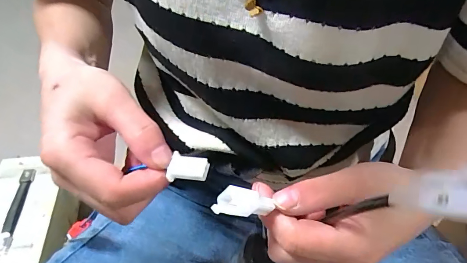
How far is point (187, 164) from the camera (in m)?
0.170
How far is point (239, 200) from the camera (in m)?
0.170
